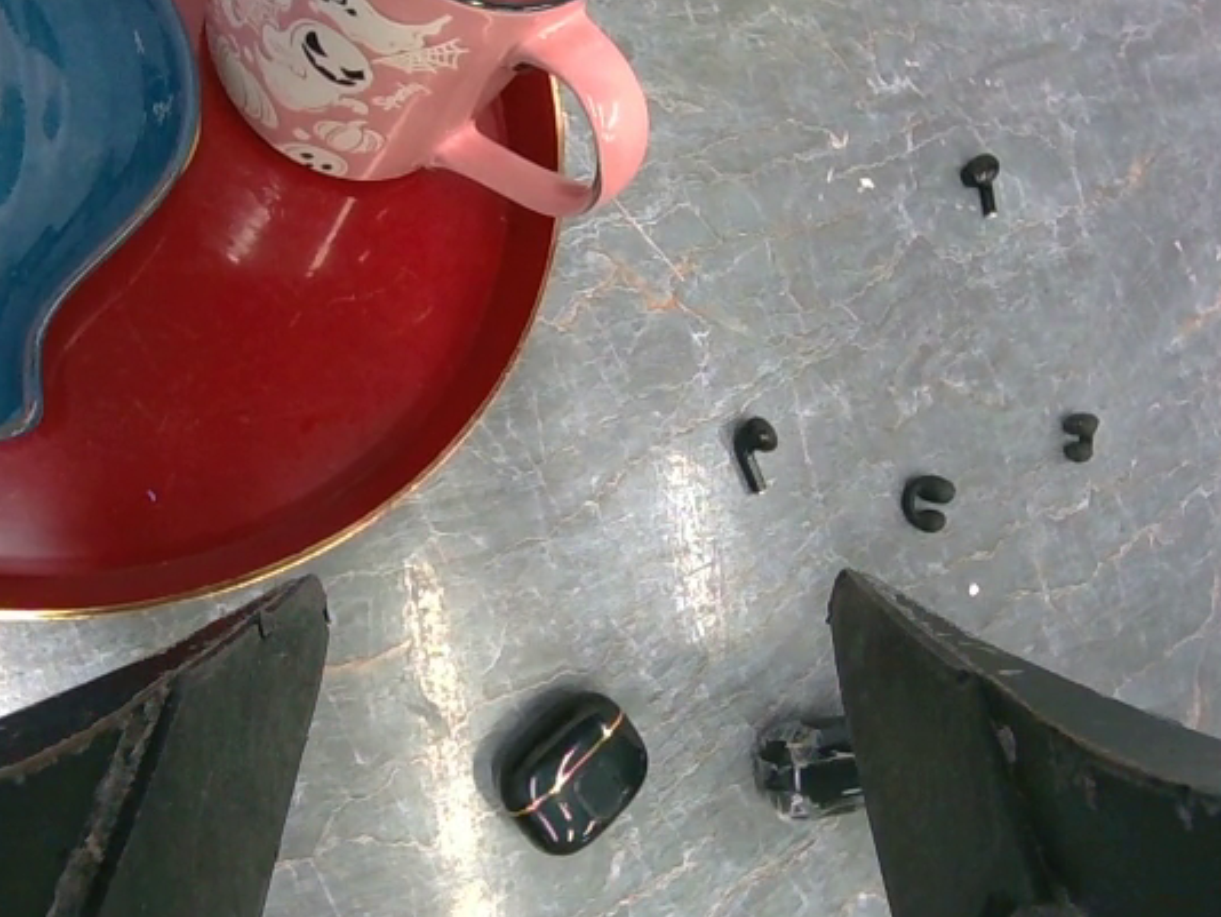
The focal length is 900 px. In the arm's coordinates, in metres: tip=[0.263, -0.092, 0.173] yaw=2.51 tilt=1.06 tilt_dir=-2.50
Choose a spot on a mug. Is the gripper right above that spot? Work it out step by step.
Mug: pixel (362, 40)
Spot straight below the gripper: (352, 583)
Offset right in the picture ≈ -0.022 m
Offset up in the picture ≈ 0.130 m
Picture right, in the arm's axes = (cos(yaw), sin(yaw)) = (cos(2.51), sin(2.51)) = (-0.807, 0.590)
Picture up, in the arm's axes = (-sin(yaw), cos(yaw)) = (-0.590, -0.807)
Move = offset right * picture right + offset up * picture up = -0.022 * (-0.807, 0.590) + 0.130 * (-0.590, -0.807) = (-0.059, -0.118) m
Target = tip + move = (0.263, -0.092) + (-0.059, -0.118) = (0.204, -0.210) m
Distance to move = sqrt((-0.059)^2 + (-0.118)^2) = 0.132 m
Lined up (within 0.02 m)? 0.132 >= 0.02, so no
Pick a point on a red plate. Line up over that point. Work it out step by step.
Red plate: pixel (302, 335)
Spot straight below the gripper: (352, 583)
Offset right in the picture ≈ -0.020 m
Offset up in the picture ≈ 0.080 m
Picture right, in the arm's axes = (cos(yaw), sin(yaw)) = (cos(2.51), sin(2.51)) = (-0.807, 0.590)
Picture up, in the arm's axes = (-sin(yaw), cos(yaw)) = (-0.590, -0.807)
Move = offset right * picture right + offset up * picture up = -0.020 * (-0.807, 0.590) + 0.080 * (-0.590, -0.807) = (-0.031, -0.076) m
Target = tip + move = (0.263, -0.092) + (-0.031, -0.076) = (0.232, -0.168) m
Distance to move = sqrt((-0.031)^2 + (-0.076)^2) = 0.082 m
Lined up already (within 0.02 m)? 0.082 >= 0.02, so no
